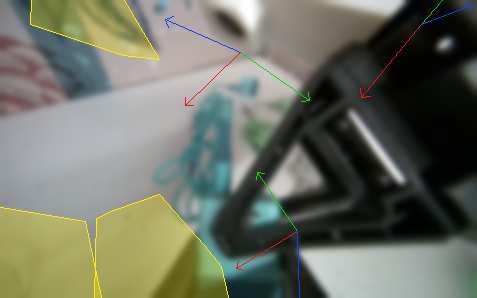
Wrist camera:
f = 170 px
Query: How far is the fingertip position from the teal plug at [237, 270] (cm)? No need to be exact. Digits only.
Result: 2
